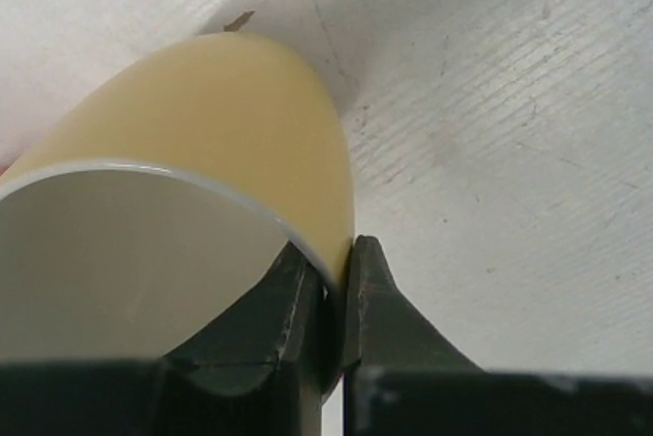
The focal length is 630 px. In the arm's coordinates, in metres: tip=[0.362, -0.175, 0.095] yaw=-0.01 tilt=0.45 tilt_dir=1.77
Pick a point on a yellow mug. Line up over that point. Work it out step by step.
Yellow mug: pixel (164, 195)
Going straight down, the gripper lands at: (371, 127)
Offset right in the picture ≈ -0.055 m
Offset up in the picture ≈ -0.003 m
Picture right, in the arm's axes = (cos(yaw), sin(yaw)) = (cos(-0.01), sin(-0.01)) = (1.000, -0.010)
Picture up, in the arm's axes = (-sin(yaw), cos(yaw)) = (0.010, 1.000)
Move = offset right · picture right + offset up · picture up = -0.055 · (1.000, -0.010) + (-0.003) · (0.010, 1.000) = (-0.055, -0.002) m
New position = tip + move = (0.362, -0.175) + (-0.055, -0.002) = (0.307, -0.177) m
Distance to move = √((-0.055)² + (-0.002)²) = 0.055 m
Lined up already (within 0.02 m)? 0.055 ≥ 0.02, so no
